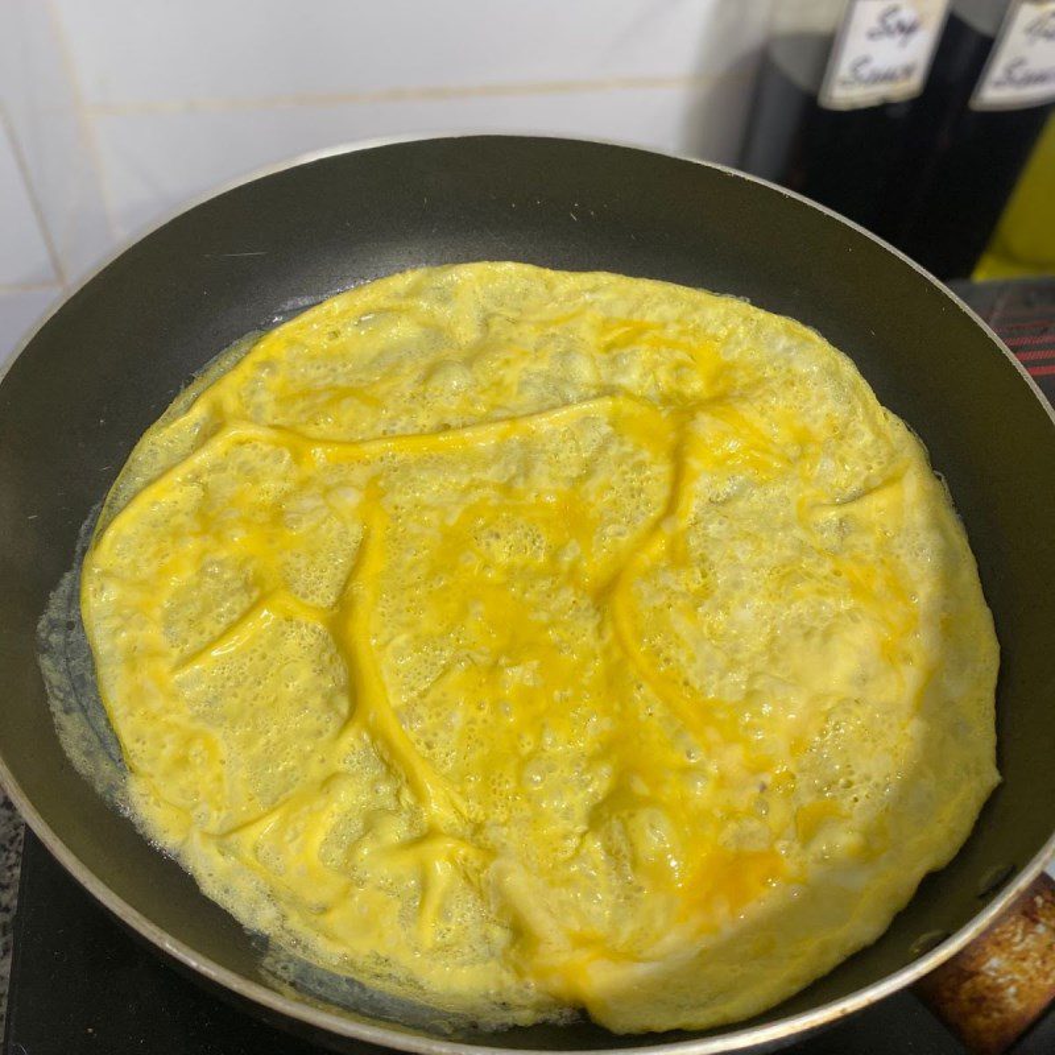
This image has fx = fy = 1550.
Work out how far the omelette is from the camera's viewpoint. Round it.
Answer:
Looks like 36 cm.
What's the omelette's width? Round it.
Answer:
Maybe 21 cm.
